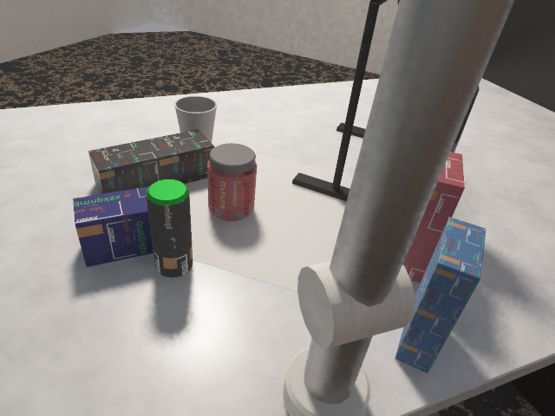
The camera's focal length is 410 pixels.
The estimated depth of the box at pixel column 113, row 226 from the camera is 548mm.
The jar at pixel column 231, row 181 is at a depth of 626mm.
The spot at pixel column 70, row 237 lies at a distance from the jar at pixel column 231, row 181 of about 260mm.
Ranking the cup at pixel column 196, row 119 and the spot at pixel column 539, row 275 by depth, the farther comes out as the cup at pixel column 196, row 119.
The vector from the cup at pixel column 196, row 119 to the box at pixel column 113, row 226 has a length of 313mm.
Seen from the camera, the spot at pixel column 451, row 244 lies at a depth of 429mm.
